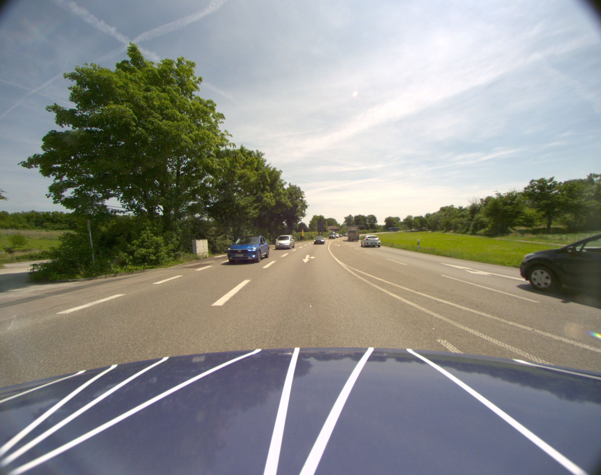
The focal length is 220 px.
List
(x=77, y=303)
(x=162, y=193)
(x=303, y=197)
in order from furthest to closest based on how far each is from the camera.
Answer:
(x=303, y=197) > (x=162, y=193) > (x=77, y=303)

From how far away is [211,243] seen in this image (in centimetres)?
1826

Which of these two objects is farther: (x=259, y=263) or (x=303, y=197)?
(x=303, y=197)

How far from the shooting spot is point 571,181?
192 feet

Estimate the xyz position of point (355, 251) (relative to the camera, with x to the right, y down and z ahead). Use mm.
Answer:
(5306, 1333, 21301)

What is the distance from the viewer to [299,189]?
162ft

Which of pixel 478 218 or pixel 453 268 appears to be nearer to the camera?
pixel 453 268

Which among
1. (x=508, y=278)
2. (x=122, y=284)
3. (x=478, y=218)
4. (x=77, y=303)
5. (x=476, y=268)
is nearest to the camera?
(x=77, y=303)

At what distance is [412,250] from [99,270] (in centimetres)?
2207

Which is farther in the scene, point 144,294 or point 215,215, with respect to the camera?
point 215,215

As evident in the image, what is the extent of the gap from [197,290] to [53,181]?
12245 mm

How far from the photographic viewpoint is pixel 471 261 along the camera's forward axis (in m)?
12.3

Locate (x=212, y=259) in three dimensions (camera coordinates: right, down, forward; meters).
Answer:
(-6.35, 1.60, 15.75)

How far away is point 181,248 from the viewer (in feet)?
46.9

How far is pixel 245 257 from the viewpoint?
40.6ft

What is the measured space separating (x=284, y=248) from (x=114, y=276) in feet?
53.3

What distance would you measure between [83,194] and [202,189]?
6.31 meters

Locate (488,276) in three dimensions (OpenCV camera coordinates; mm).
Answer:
(6950, 1426, 8180)

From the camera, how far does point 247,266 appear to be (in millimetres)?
12462

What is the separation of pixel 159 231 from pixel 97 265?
3.47 m

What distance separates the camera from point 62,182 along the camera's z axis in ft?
33.9

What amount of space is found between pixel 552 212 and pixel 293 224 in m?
71.5

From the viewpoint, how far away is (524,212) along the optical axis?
43270 millimetres
